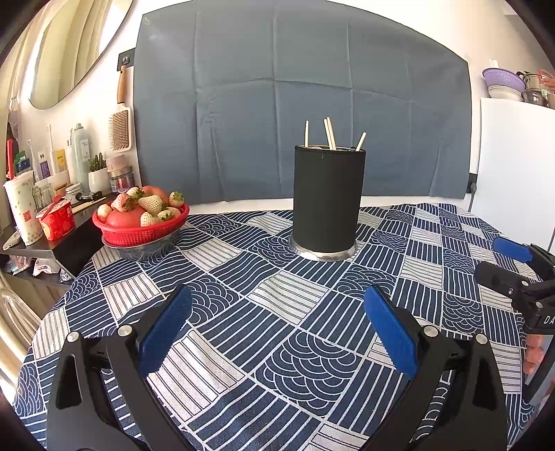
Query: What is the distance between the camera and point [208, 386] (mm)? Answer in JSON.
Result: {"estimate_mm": 133}
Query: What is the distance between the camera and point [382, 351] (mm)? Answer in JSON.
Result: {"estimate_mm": 162}
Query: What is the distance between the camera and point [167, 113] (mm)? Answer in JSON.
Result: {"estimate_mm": 437}
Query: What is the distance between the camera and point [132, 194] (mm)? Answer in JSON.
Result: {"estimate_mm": 286}
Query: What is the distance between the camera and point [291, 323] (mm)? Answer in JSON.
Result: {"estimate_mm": 206}
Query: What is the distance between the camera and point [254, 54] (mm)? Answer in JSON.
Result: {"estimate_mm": 401}
